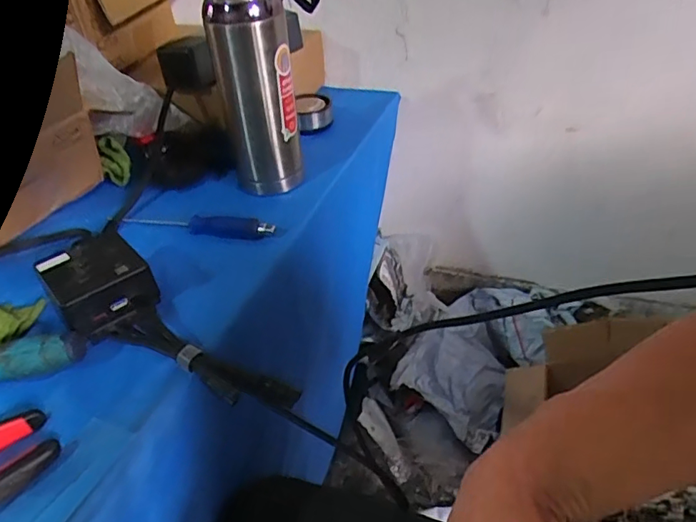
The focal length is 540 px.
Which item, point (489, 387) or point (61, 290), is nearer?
point (61, 290)

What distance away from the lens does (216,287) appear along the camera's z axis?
0.501 meters

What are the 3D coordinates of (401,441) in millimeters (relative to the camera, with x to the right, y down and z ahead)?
(92, 312, 939)

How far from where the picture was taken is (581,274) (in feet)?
3.064

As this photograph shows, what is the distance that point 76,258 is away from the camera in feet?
1.505

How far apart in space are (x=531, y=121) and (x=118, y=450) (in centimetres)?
68.5

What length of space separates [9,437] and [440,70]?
78.3cm

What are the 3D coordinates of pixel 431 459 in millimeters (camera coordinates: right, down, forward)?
(143, 337, 922)

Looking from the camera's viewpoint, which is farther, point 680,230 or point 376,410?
point 376,410

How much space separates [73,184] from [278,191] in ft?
0.780

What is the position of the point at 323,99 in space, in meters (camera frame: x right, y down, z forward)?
(-0.034, -0.221, 0.745)

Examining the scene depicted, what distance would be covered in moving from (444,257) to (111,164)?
586 millimetres

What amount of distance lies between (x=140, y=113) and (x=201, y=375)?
399mm

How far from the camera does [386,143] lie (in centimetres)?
83.6

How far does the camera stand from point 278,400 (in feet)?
1.310

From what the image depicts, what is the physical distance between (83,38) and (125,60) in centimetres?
9.3

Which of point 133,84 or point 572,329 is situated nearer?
point 133,84

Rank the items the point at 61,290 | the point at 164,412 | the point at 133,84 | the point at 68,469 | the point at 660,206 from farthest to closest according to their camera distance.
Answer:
the point at 660,206 → the point at 133,84 → the point at 61,290 → the point at 164,412 → the point at 68,469

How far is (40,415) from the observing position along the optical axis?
377 mm

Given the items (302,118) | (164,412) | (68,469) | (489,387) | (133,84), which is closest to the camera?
(68,469)

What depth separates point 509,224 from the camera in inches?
36.10

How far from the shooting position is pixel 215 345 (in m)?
0.453

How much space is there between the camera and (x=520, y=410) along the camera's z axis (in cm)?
84.1
